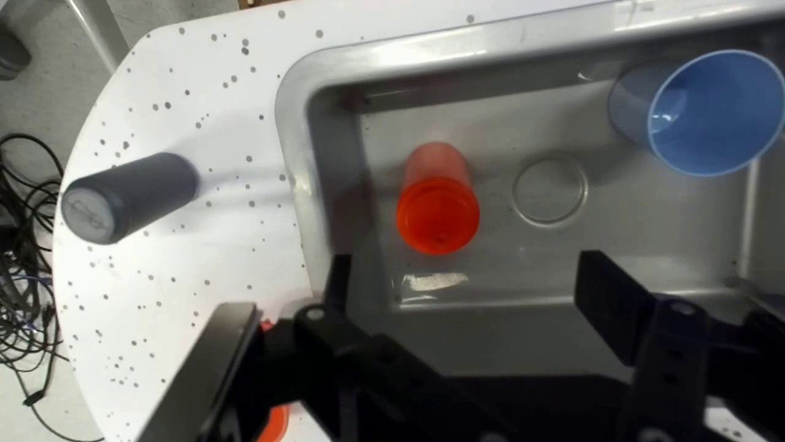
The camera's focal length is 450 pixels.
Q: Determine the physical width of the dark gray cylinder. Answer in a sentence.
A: That'd be about 0.028 m.
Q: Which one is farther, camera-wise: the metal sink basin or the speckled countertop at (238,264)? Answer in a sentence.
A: The speckled countertop is more distant.
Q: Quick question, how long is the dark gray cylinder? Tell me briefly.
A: Roughly 0.058 m.
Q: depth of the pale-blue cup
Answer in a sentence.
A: It's 0.195 m away.
